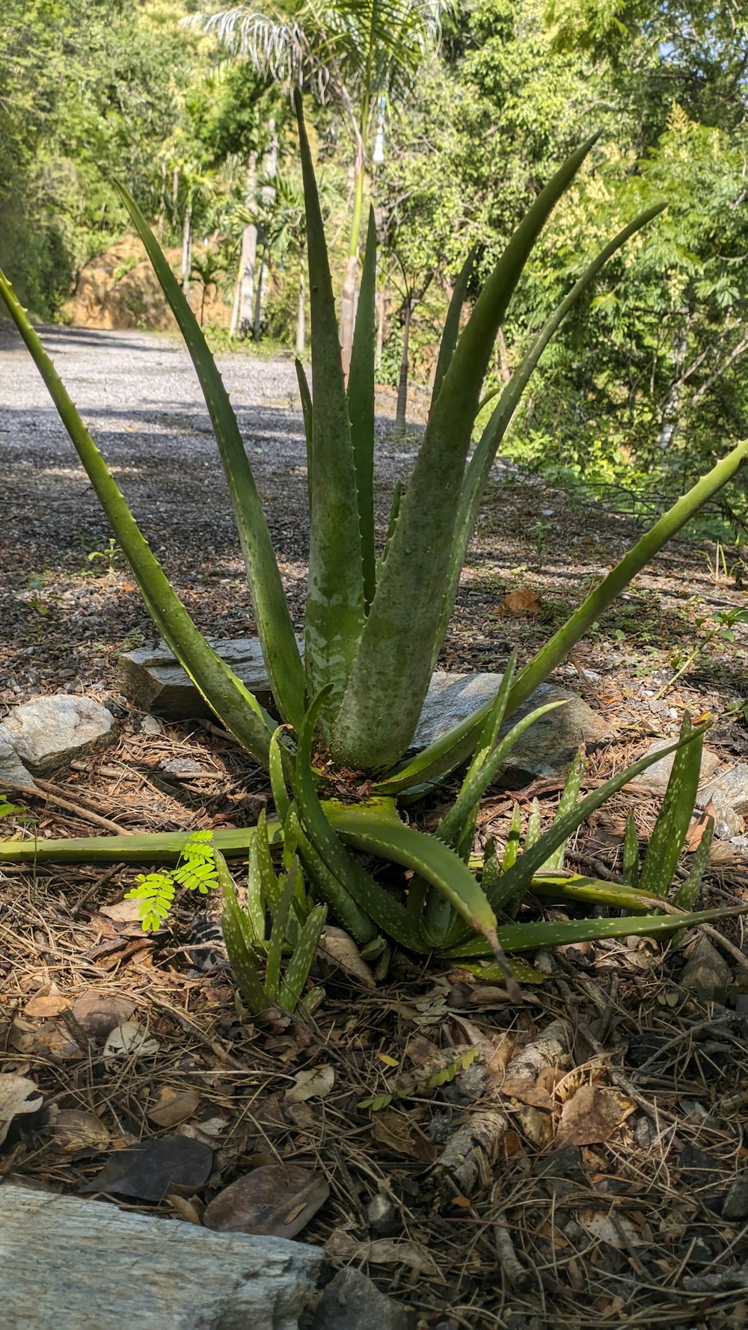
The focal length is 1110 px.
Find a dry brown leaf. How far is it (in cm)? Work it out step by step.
Position in the image: (269, 1201)
Opposite edges: (204, 1217), (327, 1186)
Span in the image = √((327 − 204)² + (1217 − 1186)²) = 127 px
Actual span ≈ 7.5 cm
Depth = focal length × actual span ÷ span in the image = 1110 × 7.5 ÷ 127 = 65.6 cm
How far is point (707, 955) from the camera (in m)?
0.824
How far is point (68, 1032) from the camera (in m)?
0.761
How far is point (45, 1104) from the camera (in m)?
0.702
